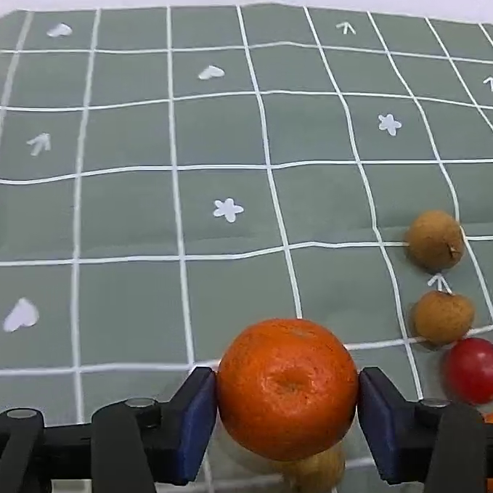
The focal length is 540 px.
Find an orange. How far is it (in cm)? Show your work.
Location: (288, 377)
Opposite edges: (287, 319), (287, 461)
Size in pixels = 461 - 319 = 142 px
Physical size ≈ 3.9 cm
Depth = focal length * physical size / size in pixels = 540 * 3.9 / 142 = 14.8 cm
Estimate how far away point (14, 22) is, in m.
0.304
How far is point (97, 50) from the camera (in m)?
0.299
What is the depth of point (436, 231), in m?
0.243
